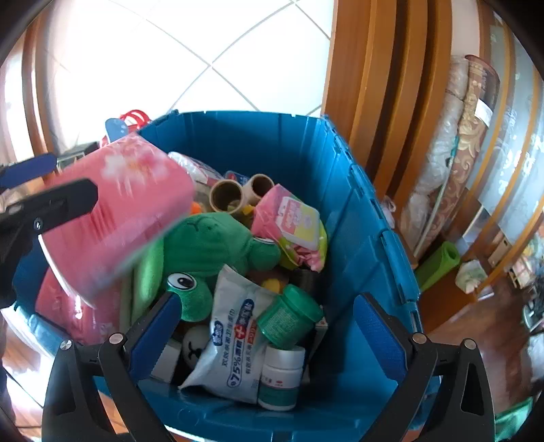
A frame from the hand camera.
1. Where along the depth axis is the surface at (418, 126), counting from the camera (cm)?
59.5
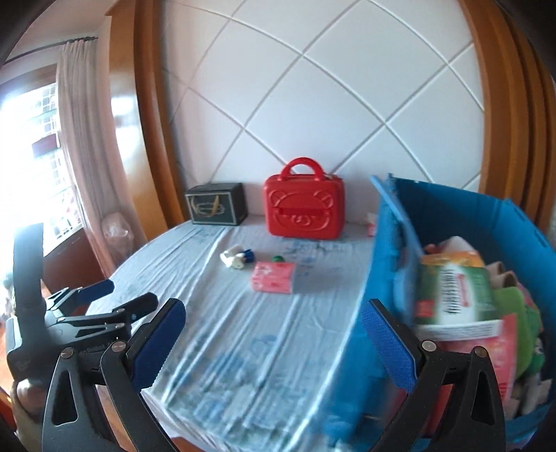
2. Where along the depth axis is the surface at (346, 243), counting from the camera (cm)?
77.6
